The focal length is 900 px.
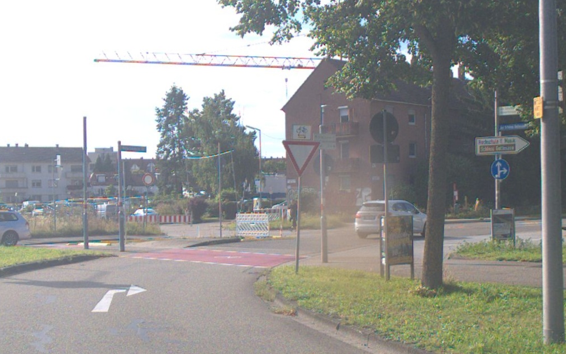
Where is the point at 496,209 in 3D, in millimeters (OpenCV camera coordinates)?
(16104, 2348, 68728)

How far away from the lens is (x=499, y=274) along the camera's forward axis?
1822 cm

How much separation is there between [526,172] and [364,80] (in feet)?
201

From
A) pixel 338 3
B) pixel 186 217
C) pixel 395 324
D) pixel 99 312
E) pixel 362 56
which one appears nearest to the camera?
pixel 395 324

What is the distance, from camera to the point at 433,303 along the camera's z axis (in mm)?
12907

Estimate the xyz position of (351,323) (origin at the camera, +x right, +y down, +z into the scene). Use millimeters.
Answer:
(830, 1696, 10979)

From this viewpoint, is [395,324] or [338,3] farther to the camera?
[338,3]

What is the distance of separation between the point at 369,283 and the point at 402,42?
188 inches

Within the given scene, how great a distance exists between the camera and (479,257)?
23888mm

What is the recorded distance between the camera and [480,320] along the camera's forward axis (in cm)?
1111

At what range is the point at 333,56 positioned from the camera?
56.9 feet

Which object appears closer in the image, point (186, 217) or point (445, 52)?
point (445, 52)

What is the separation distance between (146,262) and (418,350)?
16.9 m

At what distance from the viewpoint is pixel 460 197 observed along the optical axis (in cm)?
7415

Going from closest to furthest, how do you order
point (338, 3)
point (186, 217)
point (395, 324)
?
point (395, 324) → point (338, 3) → point (186, 217)

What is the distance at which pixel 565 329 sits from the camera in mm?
10339

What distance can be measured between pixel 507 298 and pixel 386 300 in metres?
1.74

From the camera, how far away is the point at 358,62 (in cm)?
1703

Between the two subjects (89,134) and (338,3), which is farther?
(89,134)

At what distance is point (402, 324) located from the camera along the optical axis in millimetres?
10821

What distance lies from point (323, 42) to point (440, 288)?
5290 millimetres

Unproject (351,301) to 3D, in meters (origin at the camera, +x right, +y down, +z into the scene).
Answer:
(1.01, 1.74, 13.25)

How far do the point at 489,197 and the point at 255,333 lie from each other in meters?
67.8
